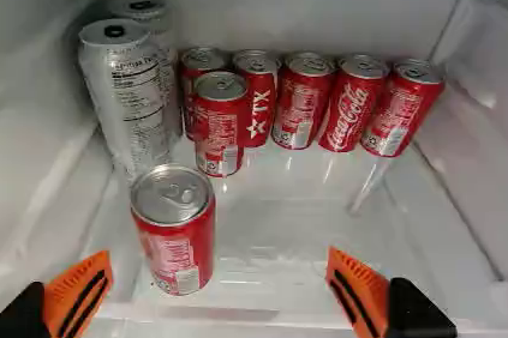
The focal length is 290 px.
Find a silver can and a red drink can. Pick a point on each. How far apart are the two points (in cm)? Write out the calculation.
Silver can: pixel (118, 50), depth ≈ 21.0 cm
Red drink can: pixel (360, 76), depth ≈ 29.2 cm
Difference in the image plane ≈ 22.0 cm
Depth difference = 29.2 − 21.0 = 8.2 cm
Total distance = √(difference in the image plane² + depth difference²) = √(22.0² + 8.2²) = 23.5 cm
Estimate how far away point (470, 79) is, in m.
0.290
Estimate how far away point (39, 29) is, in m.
0.191
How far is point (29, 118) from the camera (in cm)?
19.1
